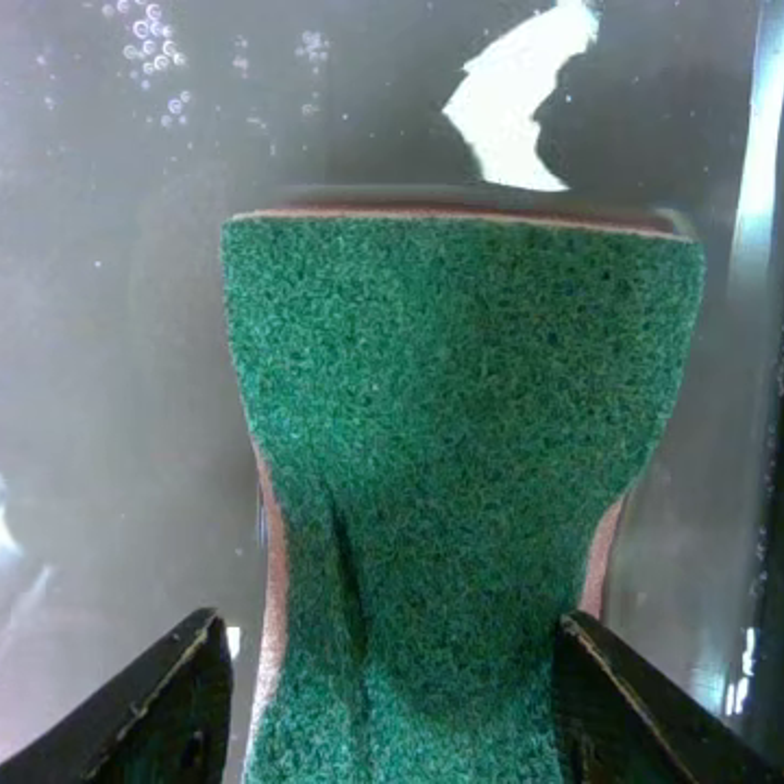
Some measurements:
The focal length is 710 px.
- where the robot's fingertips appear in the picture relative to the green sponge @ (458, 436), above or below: below
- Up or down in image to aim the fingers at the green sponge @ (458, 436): up
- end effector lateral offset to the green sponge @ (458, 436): right 0.3 inches
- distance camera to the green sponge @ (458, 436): 3.3 inches
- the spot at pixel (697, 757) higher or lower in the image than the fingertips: lower
